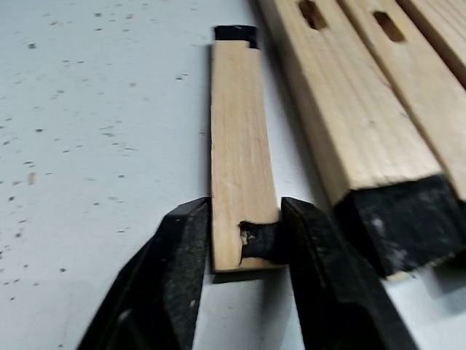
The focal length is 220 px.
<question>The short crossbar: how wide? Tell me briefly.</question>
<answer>26 millimeters or so.</answer>
